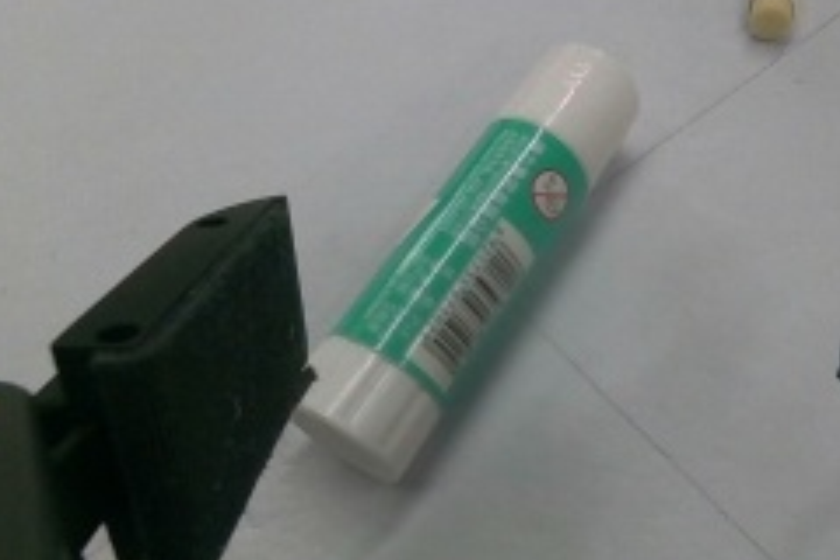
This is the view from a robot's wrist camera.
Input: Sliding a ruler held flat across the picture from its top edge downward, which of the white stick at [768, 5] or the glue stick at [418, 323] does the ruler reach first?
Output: The white stick.
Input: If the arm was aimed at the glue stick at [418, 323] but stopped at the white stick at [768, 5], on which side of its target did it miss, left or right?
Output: Right.
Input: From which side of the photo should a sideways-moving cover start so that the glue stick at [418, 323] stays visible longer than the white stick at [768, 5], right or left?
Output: Right.
